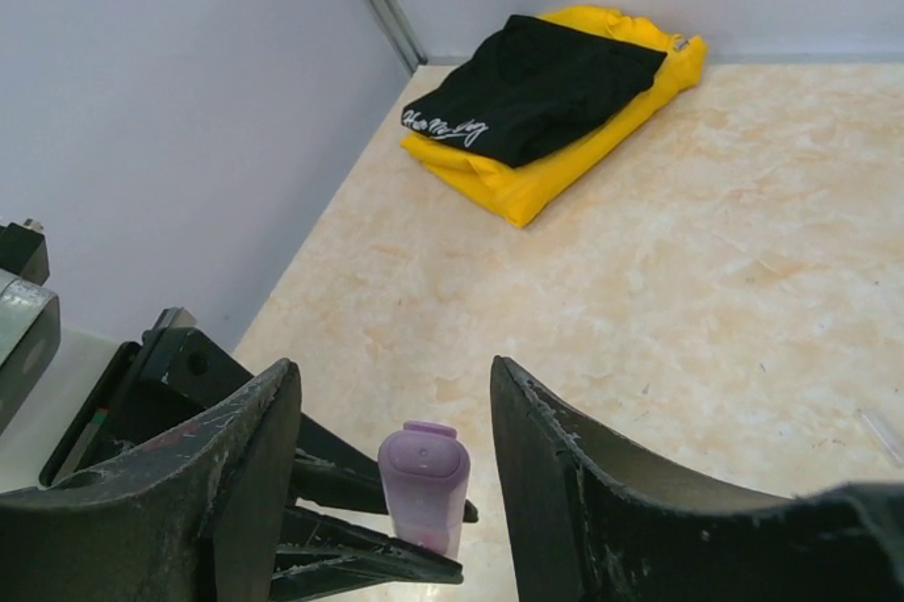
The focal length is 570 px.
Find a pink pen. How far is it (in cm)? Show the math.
Position in the image: (423, 456)
Edges: (382, 481), (464, 494)
Size in the image = √((464 - 382)² + (494 - 481)²) = 83 px
Real size ≈ 2.2 cm
Depth = focal length × real size / size in the image = 570 × 2.2 / 83 = 15.1 cm
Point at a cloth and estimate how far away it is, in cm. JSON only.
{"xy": [513, 191], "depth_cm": 60.2}
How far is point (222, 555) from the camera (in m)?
0.085
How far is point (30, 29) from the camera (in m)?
0.561
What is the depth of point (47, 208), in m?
0.610
